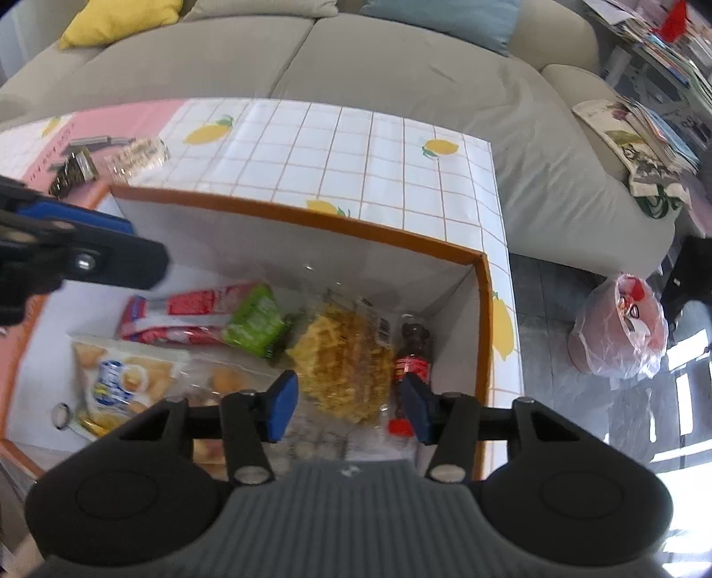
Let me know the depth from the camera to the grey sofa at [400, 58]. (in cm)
Around 53.9 cm.

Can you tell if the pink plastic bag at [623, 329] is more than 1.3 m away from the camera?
No

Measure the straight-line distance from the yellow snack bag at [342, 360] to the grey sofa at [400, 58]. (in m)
Looks like 0.624 m.

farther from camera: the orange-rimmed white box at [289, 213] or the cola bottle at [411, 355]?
That's the cola bottle.

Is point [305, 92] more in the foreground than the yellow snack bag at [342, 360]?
No

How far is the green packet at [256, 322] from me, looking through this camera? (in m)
Roughly 0.244 m.

